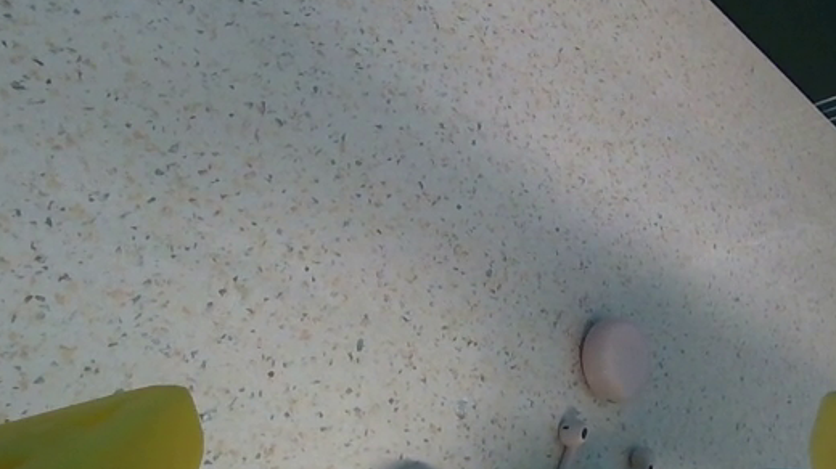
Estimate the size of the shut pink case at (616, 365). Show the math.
Physical span ≈ 4.5 cm
Edge pixels: (616, 320), (616, 400)
Span in the image = 400 − 320 = 80 px
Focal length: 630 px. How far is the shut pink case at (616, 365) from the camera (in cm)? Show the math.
Distance = focal length × physical span ÷ span in the image = 630 × 4.5 ÷ 80 = 35.4 cm
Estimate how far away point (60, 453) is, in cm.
7.0
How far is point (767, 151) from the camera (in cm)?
60.0
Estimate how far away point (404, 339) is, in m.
0.294
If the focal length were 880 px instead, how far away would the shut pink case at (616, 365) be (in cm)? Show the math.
Distance = focal length × physical span ÷ span in the image = 880 × 4.5 ÷ 80 = 49.5 cm
